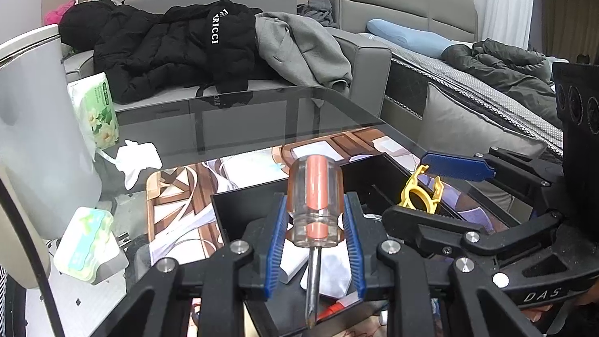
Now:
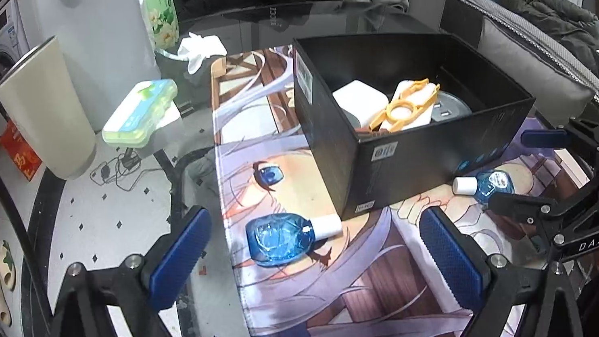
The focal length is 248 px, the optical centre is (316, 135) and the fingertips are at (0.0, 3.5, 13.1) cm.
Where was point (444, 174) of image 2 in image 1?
[370, 308]
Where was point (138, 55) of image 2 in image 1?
[76, 162]
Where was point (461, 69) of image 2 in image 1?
[390, 189]
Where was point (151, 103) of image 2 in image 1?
[92, 239]
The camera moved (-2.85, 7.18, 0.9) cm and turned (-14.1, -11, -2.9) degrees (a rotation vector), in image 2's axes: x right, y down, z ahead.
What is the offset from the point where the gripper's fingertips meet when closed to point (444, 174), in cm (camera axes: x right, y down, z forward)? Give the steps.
In image 1: (370, 308)
Lens distortion: too large to triangulate
Depth by eye ≈ 16.0 cm
Right of the camera ≈ 9.2 cm
Down from the camera ≈ 2.8 cm
From the fingertips = (right, down, depth) - fingertips = (9.2, 2.8, 16.0) - (0.0, 3.5, 13.1) = (9.2, -0.7, 2.9) cm
Between the fingers? no
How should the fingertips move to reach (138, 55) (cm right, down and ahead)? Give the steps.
In image 1: (76, 162)
Lens distortion: too large to triangulate
Depth by eye ≈ 23.0 cm
Right of the camera ≈ -21.3 cm
Down from the camera ≈ -9.7 cm
From the fingertips = (right, down, depth) - fingertips = (-21.3, -9.7, 23.0) - (0.0, 3.5, 13.1) = (-21.3, -13.2, 9.9) cm
Between the fingers? no
